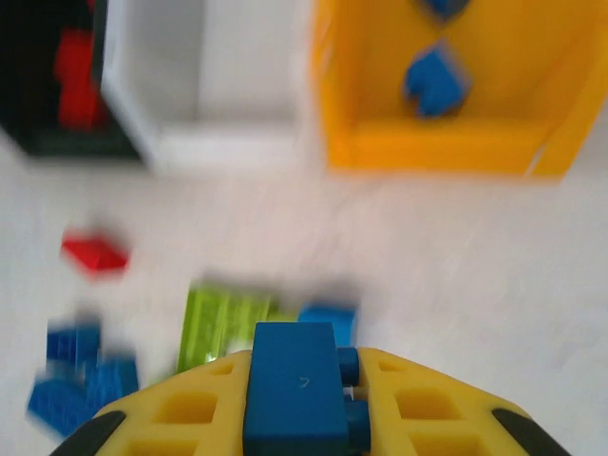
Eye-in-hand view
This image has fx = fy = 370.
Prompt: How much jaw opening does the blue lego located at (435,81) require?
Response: Looks like 25 mm.

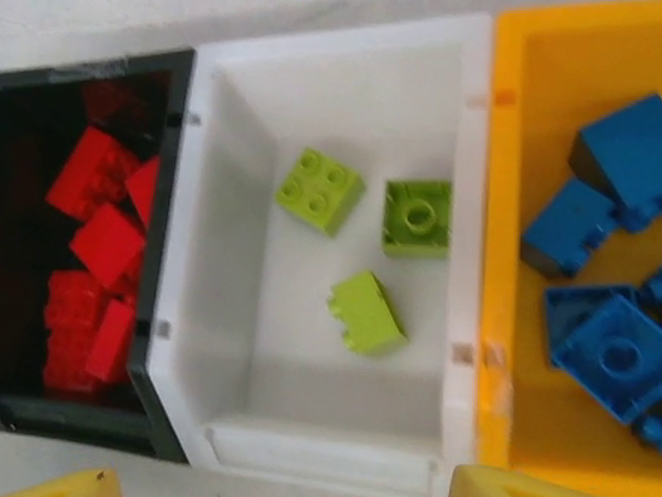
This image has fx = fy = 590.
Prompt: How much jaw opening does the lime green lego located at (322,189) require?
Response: Looks like 34 mm.

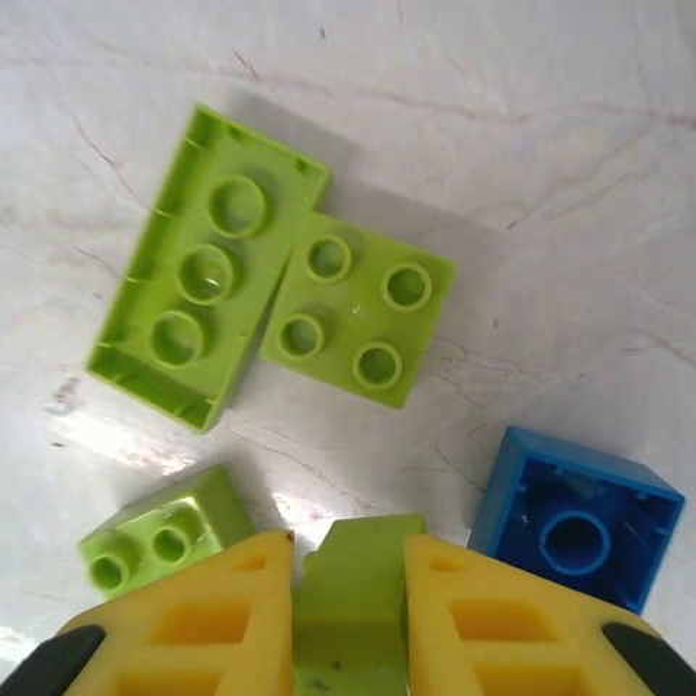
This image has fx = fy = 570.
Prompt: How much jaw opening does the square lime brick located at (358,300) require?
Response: Looks like 31 mm.

